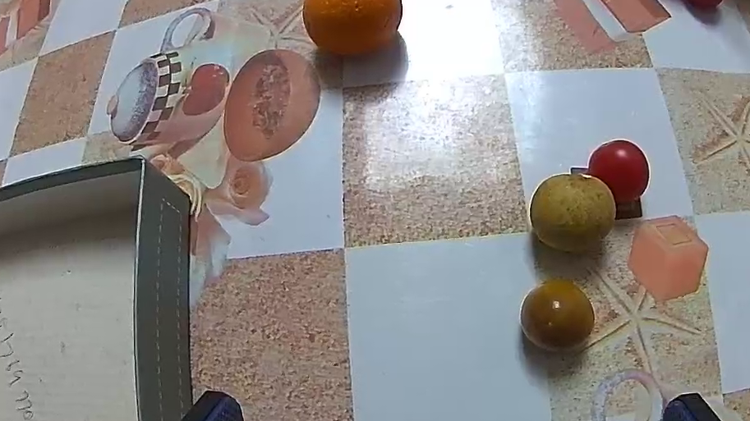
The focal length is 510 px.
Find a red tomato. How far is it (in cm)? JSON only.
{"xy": [617, 162], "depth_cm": 16.0}
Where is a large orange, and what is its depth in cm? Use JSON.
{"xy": [352, 6], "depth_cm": 16.6}
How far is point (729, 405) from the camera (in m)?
0.154
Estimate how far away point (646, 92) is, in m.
0.186
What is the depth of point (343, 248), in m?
0.171
